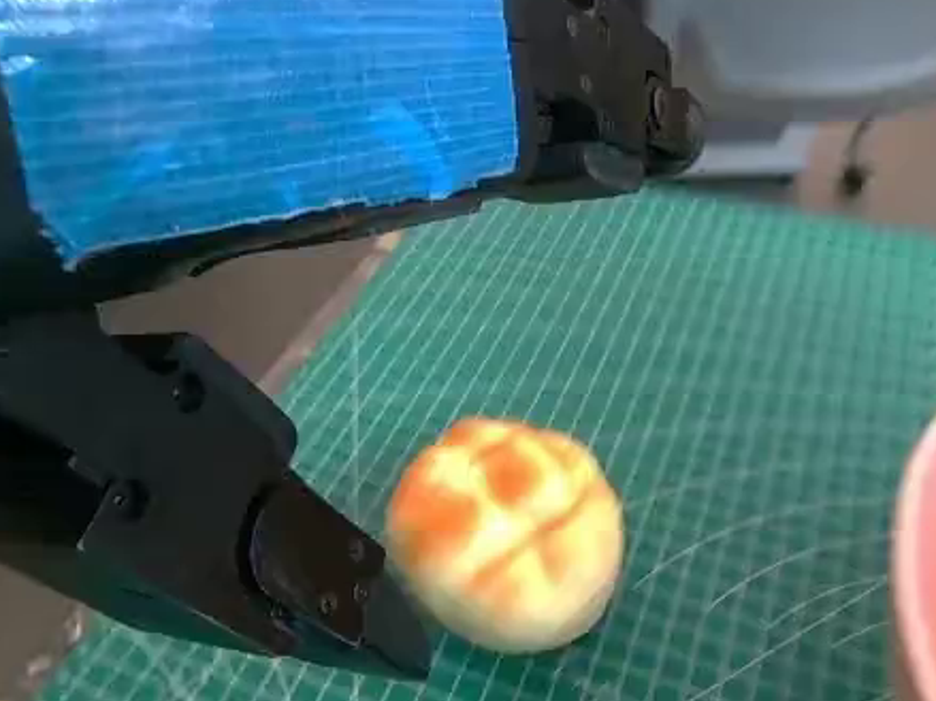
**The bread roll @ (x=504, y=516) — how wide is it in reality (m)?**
0.07 metres

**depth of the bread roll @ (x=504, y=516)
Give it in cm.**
25 centimetres

